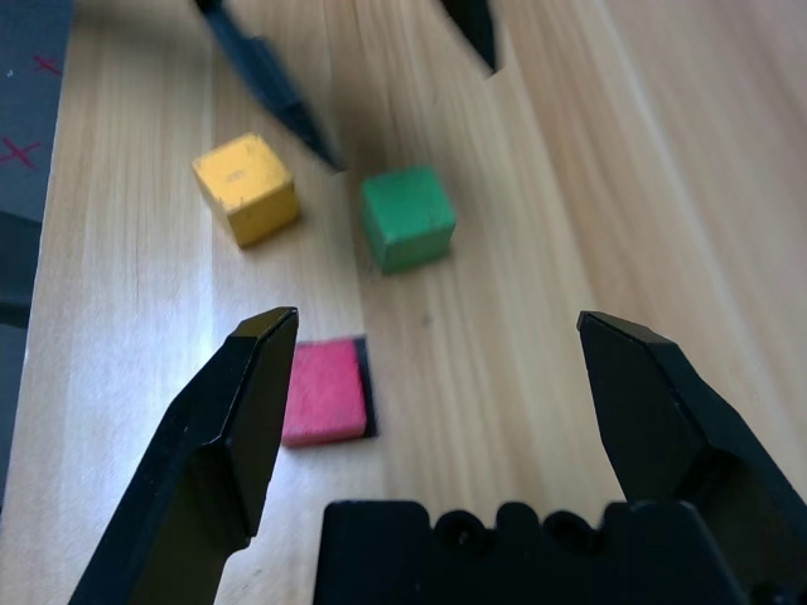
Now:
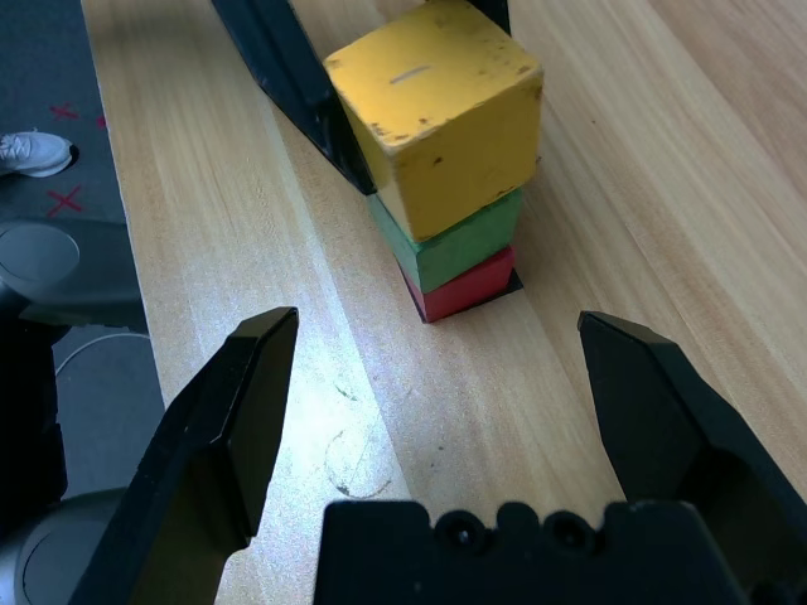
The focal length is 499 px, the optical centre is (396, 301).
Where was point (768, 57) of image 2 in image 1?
[642, 287]
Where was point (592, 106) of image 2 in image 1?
[492, 284]
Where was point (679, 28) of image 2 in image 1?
[583, 237]
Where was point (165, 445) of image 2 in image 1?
on the gripper
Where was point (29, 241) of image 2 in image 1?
out of view
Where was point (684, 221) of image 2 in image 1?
[533, 412]
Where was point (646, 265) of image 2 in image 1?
[490, 444]
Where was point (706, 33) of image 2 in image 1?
[602, 249]
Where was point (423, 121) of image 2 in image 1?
hidden
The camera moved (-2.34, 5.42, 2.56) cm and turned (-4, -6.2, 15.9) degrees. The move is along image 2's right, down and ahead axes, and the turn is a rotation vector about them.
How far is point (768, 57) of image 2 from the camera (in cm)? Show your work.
Match in image 1: (642, 287)
Lens distortion: small
Without the rotation = (642, 287) rotated by (4, 6.2, -15.9) degrees = (696, 171)
Parallax in y = 171 − 57 = 114 px
Pixels from centre = 171 − 301 = -130 px
Depth = (focal length × move down − pixels from centre × move ahead) / parallax = (499 × 5.42 − (-130) × 2.56) / 114 = (2704.58 − (-332.8)) / 114 = 3037.38 / 114 = 26.6 cm
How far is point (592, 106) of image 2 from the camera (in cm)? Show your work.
Match in image 1: (492, 284)
Lens distortion: small
Without the rotation = (492, 284) rotated by (4, 6.2, -15.9) degrees = (536, 214)
Parallax in y = 214 − 106 = 108 px
Pixels from centre = 214 − 301 = -87 px
Depth = (focal length × move down − pixels from centre × move ahead) / parallax = (499 × 5.42 − (-87) × 2.56) / 108 = (2704.58 − (-222.72)) / 108 = 2927.3 / 108 = 27.1 cm
